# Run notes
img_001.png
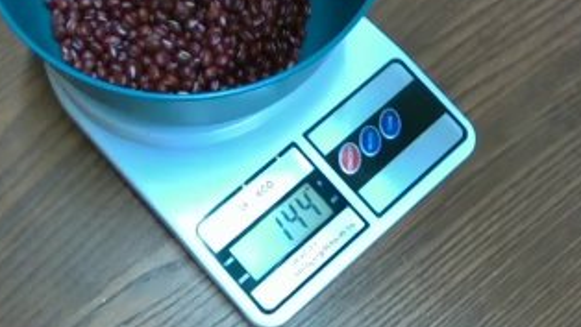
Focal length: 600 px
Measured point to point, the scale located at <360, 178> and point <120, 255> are 12.4 centimeters apart.
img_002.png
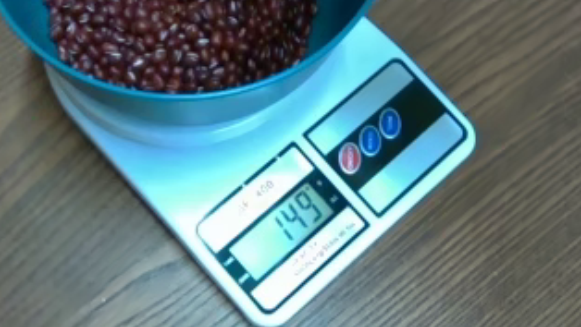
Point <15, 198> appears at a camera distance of 29.8 centimeters.
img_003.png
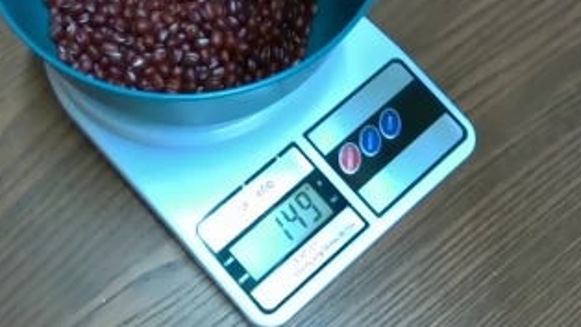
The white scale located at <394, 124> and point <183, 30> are 11.6 centimeters apart.
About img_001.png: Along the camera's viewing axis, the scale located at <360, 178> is 30.2 centimeters out.
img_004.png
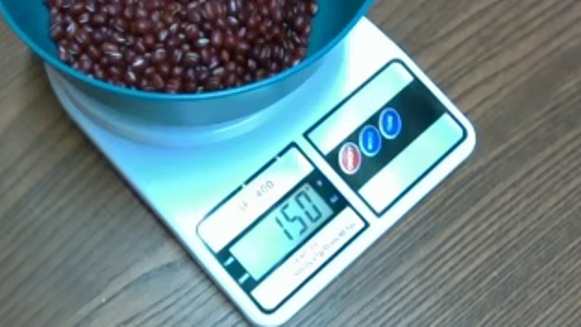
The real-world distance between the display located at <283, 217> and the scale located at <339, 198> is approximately 2.9 centimeters.
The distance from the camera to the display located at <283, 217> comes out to 29.2 centimeters.
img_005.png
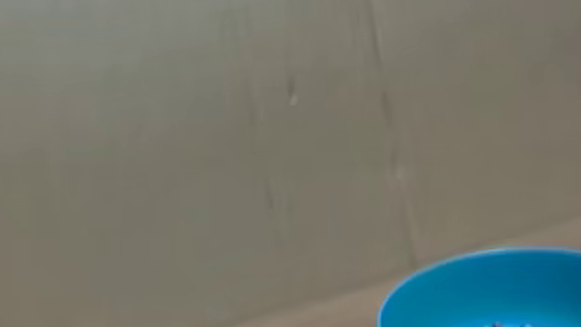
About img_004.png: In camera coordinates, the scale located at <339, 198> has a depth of 30.0 centimeters.
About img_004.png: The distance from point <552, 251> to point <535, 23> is 13.6 centimeters.
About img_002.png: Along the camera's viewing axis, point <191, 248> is 27.9 centimeters out.
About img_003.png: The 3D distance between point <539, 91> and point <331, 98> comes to 12.3 centimeters.
